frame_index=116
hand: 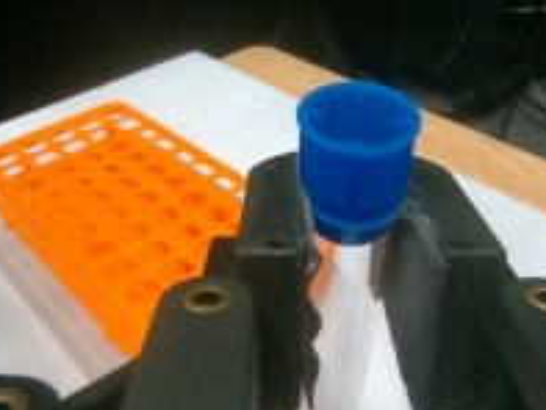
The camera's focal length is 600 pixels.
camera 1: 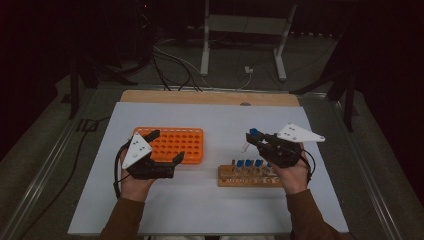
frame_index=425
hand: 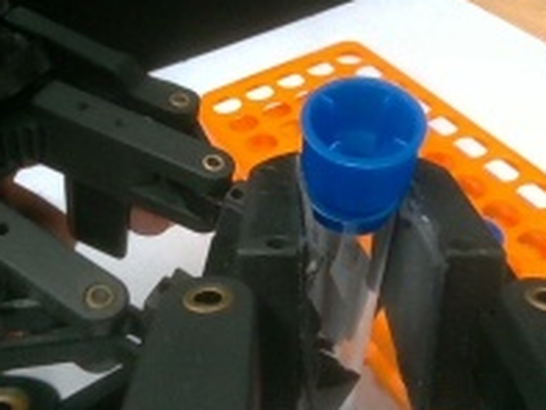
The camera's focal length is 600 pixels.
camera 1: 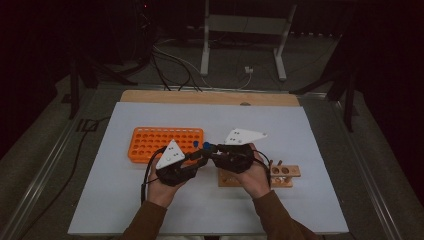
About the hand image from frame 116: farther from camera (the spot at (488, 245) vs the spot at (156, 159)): the spot at (156, 159)
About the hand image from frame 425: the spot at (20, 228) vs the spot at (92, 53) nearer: the spot at (20, 228)
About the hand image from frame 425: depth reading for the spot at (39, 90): 14.3 cm
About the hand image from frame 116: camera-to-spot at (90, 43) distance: 125.4 cm
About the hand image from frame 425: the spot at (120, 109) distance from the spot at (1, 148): 2.8 cm
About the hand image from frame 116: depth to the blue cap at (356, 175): 6.7 cm
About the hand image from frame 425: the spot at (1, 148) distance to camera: 13.8 cm
